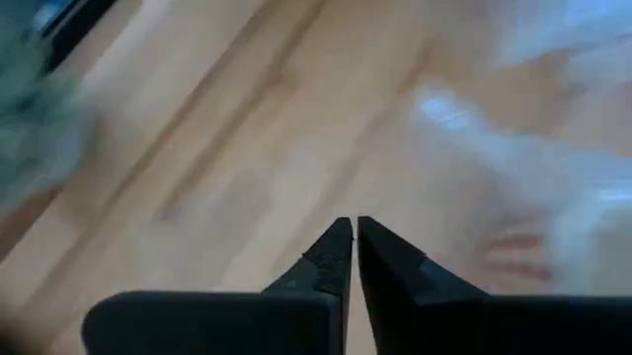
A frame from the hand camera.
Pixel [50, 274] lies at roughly 27.0 centimetres from the camera.
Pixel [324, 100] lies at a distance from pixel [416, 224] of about 13.1 centimetres.
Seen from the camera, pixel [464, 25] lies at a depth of 28.4 centimetres.
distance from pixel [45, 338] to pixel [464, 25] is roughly 44.5 centimetres
